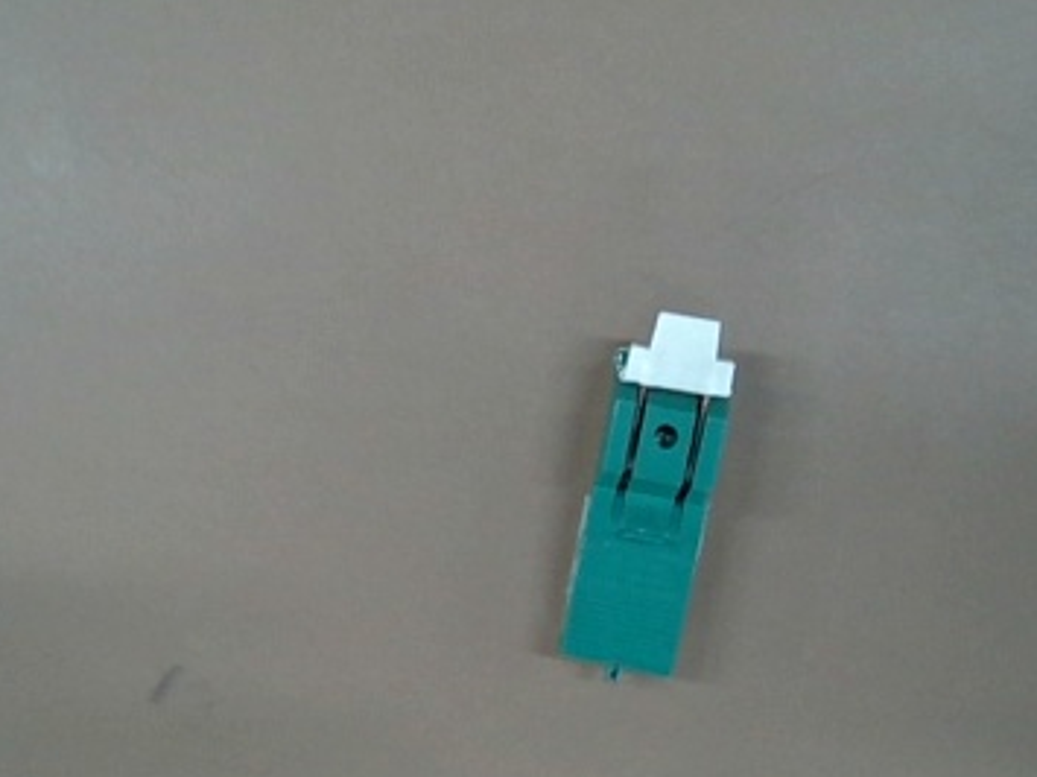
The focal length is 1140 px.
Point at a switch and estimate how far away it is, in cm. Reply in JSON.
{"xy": [652, 500], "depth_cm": 41.8}
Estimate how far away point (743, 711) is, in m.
0.45
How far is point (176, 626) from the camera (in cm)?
47.3
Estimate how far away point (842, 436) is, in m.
0.44
